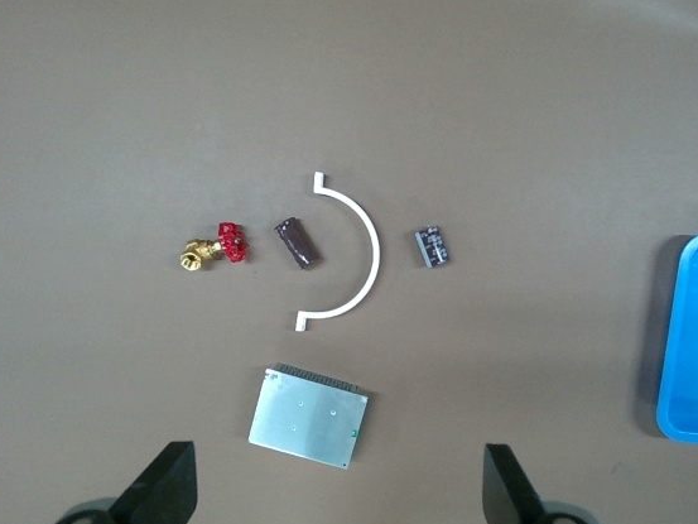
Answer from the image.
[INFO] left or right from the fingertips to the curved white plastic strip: left
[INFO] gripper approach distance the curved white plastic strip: 44.3 cm
